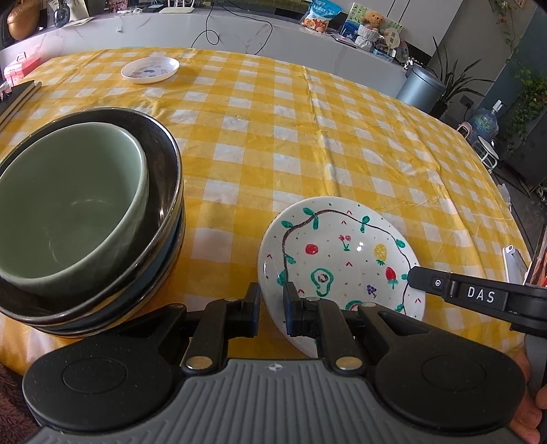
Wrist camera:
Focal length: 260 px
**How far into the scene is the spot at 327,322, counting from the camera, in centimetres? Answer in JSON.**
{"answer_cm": 8.3}

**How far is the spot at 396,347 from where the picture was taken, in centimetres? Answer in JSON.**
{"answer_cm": 6.2}

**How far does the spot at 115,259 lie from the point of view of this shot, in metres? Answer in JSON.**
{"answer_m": 0.084}

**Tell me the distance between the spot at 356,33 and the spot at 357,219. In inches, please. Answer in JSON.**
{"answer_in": 67.2}

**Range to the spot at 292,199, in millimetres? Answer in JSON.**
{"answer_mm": 240}

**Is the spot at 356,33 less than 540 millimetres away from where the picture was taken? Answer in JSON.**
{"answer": false}

